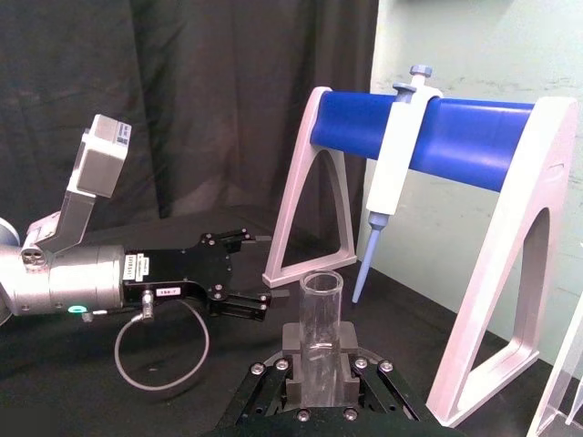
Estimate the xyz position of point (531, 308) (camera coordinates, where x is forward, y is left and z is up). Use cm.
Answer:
(34.9, -23.6, -8.7)

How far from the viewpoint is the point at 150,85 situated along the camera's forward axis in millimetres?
655

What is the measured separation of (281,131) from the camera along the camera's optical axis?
0.824 metres

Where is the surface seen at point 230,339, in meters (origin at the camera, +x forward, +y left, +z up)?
(0.414, 0.069, -0.139)

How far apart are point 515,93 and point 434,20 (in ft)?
0.736

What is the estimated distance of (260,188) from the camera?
869 mm

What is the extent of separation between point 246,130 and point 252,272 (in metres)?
0.369

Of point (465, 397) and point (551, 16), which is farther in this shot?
point (551, 16)

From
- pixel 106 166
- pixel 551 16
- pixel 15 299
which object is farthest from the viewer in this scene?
pixel 551 16

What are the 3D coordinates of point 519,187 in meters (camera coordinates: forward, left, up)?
(0.257, -0.165, 0.023)

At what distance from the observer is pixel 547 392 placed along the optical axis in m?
0.288

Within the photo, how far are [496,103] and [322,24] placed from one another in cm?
57.4

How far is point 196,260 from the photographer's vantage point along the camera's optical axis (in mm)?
345

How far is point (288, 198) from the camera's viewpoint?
50.1cm

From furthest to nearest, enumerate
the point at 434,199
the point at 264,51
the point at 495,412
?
1. the point at 434,199
2. the point at 264,51
3. the point at 495,412

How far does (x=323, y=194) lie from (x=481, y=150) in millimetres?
628

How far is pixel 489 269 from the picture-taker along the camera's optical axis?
0.270 m

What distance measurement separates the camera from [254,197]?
2.861ft

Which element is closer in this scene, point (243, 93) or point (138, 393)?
point (138, 393)

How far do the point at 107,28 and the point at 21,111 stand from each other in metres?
0.190

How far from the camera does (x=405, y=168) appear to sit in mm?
331

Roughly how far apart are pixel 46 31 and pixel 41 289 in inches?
18.18
